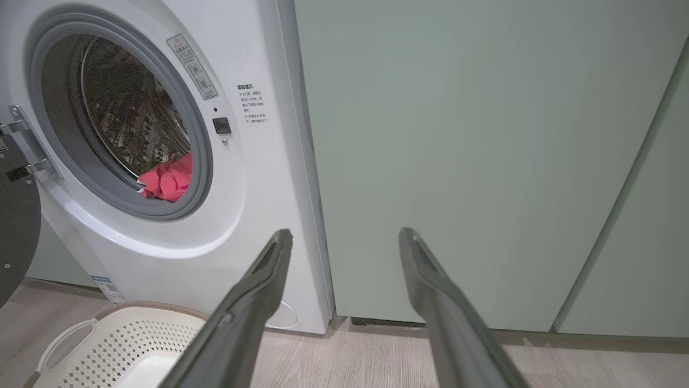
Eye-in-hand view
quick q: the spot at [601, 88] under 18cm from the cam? no
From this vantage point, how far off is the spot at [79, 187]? The depth is 52.6cm.
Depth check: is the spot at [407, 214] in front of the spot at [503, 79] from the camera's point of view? no
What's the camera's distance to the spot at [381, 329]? Around 62.4cm.
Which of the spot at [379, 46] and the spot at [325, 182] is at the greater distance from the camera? The spot at [325, 182] is further away.
